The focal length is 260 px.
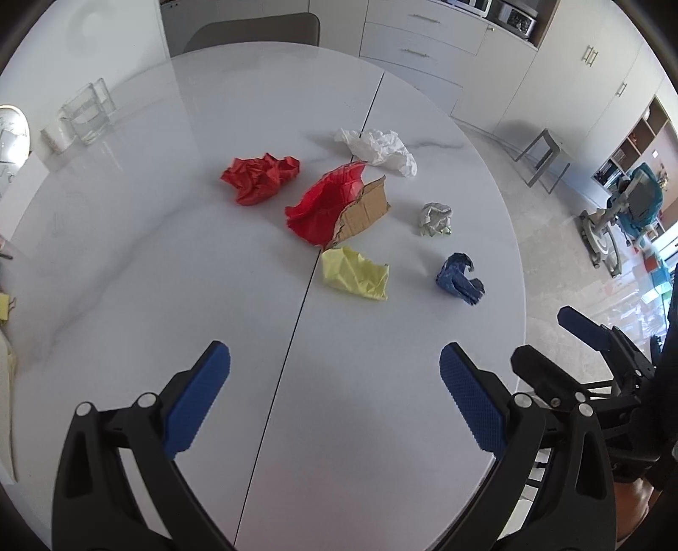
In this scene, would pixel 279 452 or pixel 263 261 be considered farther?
pixel 263 261

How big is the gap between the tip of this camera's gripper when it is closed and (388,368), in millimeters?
102

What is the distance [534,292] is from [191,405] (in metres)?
1.57

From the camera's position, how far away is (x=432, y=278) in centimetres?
24.7

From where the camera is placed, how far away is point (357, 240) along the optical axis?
10.05 inches

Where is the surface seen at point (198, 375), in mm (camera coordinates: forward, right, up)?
(81, -49, -36)

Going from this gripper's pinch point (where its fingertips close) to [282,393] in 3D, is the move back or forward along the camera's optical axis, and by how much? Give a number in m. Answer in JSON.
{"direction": "forward", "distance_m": 0.064}

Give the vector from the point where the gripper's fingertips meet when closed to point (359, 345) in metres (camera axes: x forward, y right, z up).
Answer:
(0.086, 0.022, -0.023)

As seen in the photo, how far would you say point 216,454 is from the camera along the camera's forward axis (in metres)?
0.17

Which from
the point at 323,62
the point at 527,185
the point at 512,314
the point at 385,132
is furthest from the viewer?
the point at 527,185

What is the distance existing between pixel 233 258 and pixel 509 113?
88.55 inches

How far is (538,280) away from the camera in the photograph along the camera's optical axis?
1169mm

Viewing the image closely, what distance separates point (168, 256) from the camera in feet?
0.76

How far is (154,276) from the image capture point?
221 mm

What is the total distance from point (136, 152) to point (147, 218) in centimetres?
16.7

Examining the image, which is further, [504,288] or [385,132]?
[385,132]

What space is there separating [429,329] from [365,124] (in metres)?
0.30

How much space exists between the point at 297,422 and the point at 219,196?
0.24 m

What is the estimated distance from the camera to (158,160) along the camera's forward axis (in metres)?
0.28

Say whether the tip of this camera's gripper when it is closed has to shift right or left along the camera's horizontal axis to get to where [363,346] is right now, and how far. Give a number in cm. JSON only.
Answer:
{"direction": "right", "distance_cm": 2.5}

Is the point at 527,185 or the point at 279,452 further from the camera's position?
the point at 527,185

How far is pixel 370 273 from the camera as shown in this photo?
0.22m

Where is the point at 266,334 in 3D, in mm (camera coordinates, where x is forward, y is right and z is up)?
(213, -58, -49)

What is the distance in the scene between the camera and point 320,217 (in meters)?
0.26

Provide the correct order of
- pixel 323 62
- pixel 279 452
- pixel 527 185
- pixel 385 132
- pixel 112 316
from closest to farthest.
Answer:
1. pixel 279 452
2. pixel 112 316
3. pixel 385 132
4. pixel 323 62
5. pixel 527 185

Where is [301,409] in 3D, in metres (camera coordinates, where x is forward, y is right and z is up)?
(0.191, -0.027, -0.107)

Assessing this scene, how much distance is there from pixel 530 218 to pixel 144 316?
1.94 m
